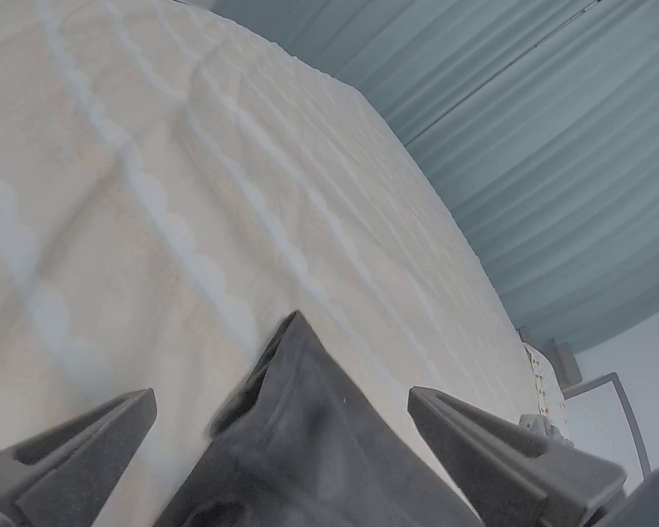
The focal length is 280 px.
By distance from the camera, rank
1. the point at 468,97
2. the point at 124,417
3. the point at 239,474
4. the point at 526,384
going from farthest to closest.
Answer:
the point at 468,97
the point at 526,384
the point at 239,474
the point at 124,417

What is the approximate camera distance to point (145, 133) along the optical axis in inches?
5.77

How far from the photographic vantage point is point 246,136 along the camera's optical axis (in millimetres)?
239

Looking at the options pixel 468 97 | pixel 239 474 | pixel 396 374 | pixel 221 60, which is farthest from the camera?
pixel 468 97

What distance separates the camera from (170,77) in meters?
0.197

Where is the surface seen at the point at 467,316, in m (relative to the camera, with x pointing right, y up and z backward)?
(0.277, -0.104, -0.531)

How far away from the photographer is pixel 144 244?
0.392ft

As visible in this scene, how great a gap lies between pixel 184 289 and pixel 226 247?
0.136 feet

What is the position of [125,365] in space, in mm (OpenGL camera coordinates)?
(-81, -42, -90)

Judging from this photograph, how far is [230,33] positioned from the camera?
0.369 meters

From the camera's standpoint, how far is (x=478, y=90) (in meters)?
1.137

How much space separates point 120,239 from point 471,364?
49.9 cm

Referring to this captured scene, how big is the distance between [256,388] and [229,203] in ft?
0.395

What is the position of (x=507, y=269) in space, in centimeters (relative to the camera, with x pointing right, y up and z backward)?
(98.1, -3.1, -141.5)

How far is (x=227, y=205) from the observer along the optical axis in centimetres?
17.7

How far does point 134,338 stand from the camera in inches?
3.85

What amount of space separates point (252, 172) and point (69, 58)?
17.6cm

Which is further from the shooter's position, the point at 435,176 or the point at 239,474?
the point at 435,176

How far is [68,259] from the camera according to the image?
0.283 ft

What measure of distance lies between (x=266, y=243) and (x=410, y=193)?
0.547m

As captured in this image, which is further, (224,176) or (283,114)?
(283,114)

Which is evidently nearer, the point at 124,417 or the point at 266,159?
the point at 124,417

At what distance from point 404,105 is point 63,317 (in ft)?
5.060
